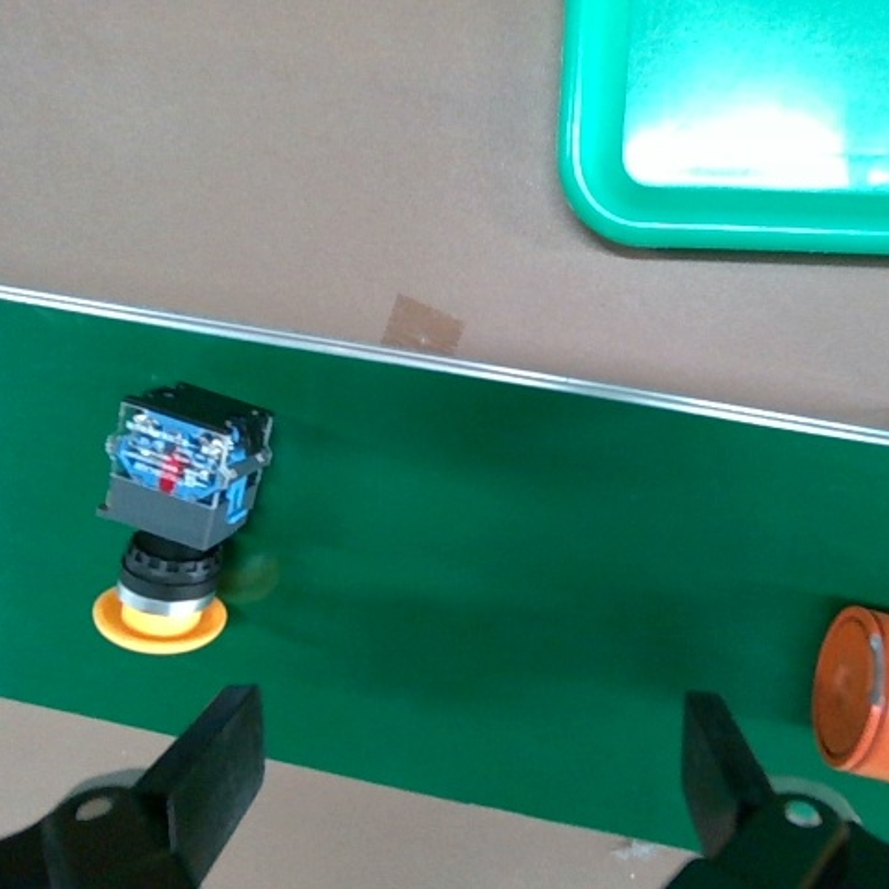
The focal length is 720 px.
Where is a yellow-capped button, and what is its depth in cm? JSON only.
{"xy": [182, 502], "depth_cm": 20.7}
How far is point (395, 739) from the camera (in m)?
0.246
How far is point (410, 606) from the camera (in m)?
0.235
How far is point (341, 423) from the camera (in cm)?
22.5
